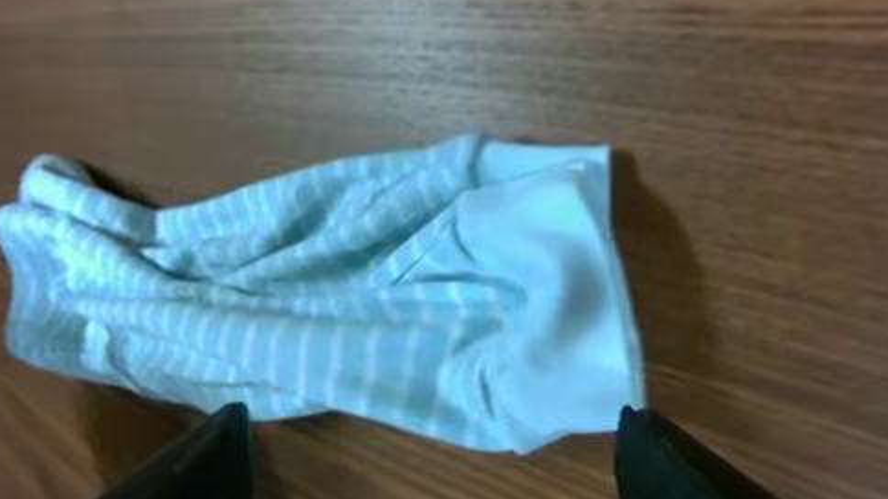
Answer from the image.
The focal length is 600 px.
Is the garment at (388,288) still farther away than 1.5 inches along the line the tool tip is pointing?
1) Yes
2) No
1

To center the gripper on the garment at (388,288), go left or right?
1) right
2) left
2

